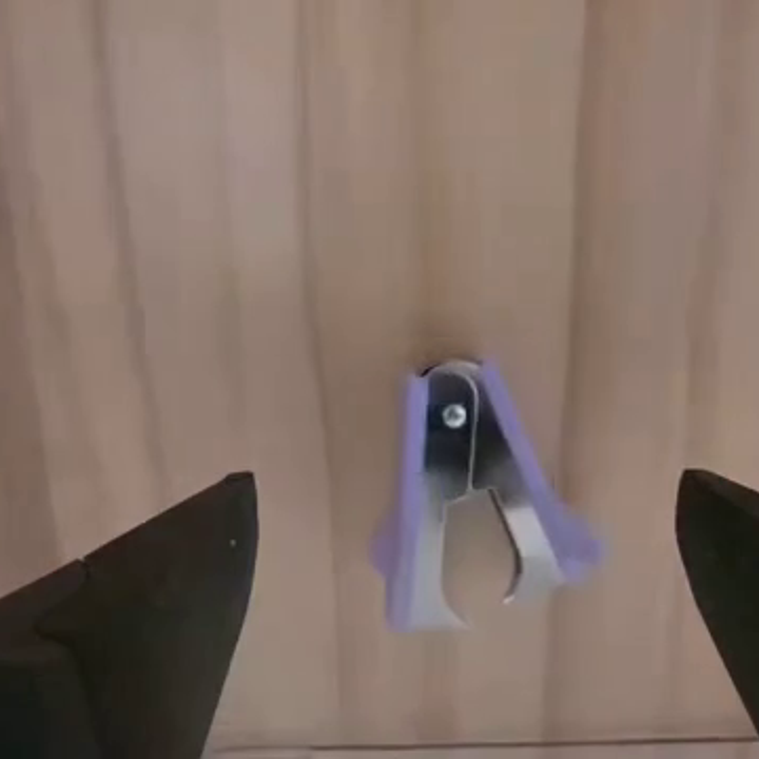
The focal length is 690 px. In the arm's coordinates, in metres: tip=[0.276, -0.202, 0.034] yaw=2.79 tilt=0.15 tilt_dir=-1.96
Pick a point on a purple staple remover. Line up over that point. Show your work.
Purple staple remover: at (469, 454)
Spot straight below the gripper: (460, 443)
Gap right in the image ≈ 0.002 m
Gap up in the image ≈ -0.002 m
Image right, in the arm's axes = (cos(yaw), sin(yaw)) = (cos(2.79), sin(2.79)) = (-0.939, 0.344)
Image up, in the arm's axes = (-sin(yaw), cos(yaw)) = (-0.344, -0.939)
Move = gap right × image right + gap up × image up = 0.002 × (-0.939, 0.344) + (-0.002) × (-0.344, -0.939) = (-0.001, 0.003) m
Goal = tip + move = (0.276, -0.202) + (-0.001, 0.003) = (0.275, -0.199) m
Distance to move = √((-0.001)² + 0.003²) = 0.003 m
Already lined up (within 0.02 m)? 0.003 < 0.02, so yes
